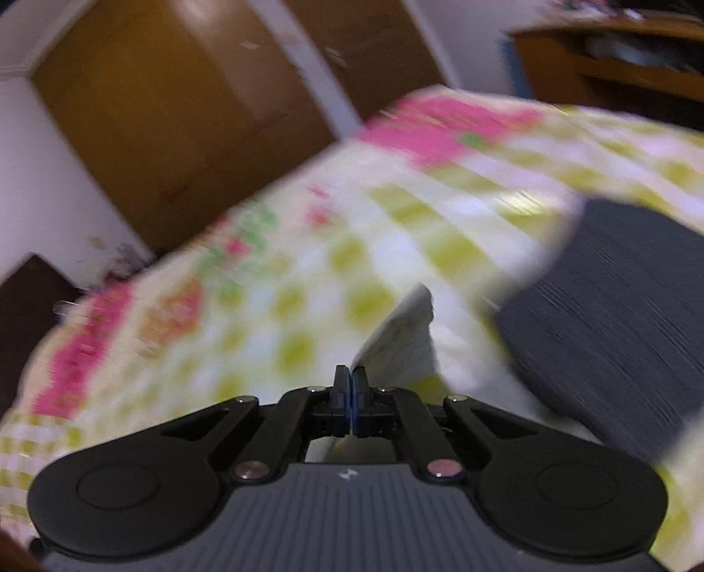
> Point column 547, row 71 — depth? Use meters. Roughly is fine.
0.8 metres
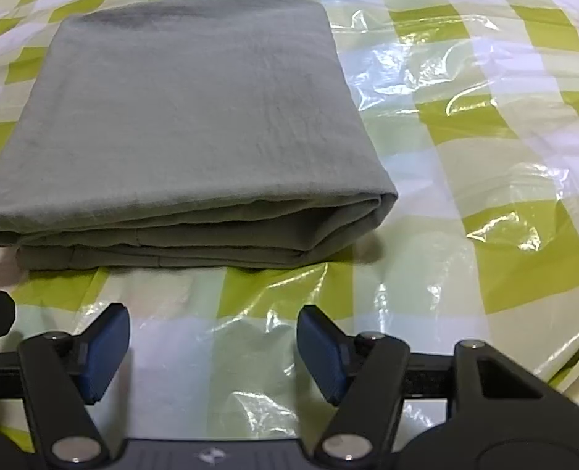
> Point column 348, row 18 — depth? Use meters. Roughly is fine.
0.3 metres
